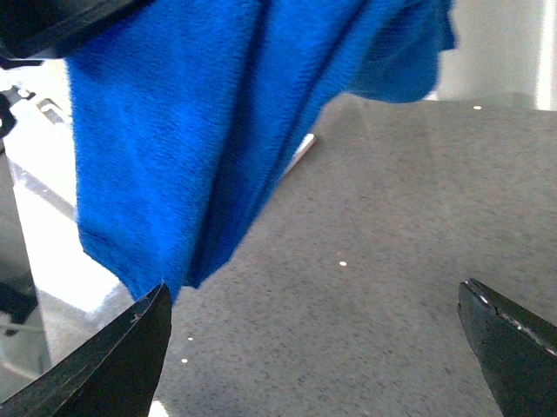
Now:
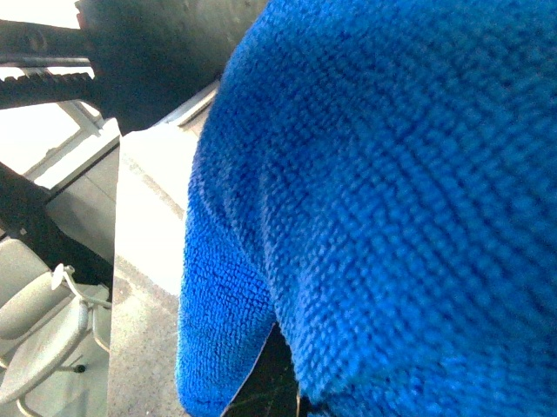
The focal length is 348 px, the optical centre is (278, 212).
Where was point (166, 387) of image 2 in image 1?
hidden
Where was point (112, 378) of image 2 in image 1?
[54, 347]
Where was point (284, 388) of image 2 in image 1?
on the gripper
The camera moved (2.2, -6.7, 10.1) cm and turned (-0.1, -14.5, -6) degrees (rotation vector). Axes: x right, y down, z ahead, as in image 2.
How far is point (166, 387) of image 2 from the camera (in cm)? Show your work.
Match in image 1: hidden, so can't triangulate
Depth ~ 43.4 cm
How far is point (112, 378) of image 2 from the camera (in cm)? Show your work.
Match in image 1: (54, 347)
Lens distortion: small
Without the rotation = (54, 347) rotated by (0.1, 14.5, 6) degrees = (152, 313)
Shift in y = 313 - 378 = -65 px
Pixels from centre = 313 - 212 = 101 px
Depth = (focal length * move down - pixels from centre * move ahead) / shift = (348 * (-6.7) - 101 * 10.1) / (-65) = (-2331.6 - 1020.1) / (-65) = -3351.7 / (-65) = 51.6 cm
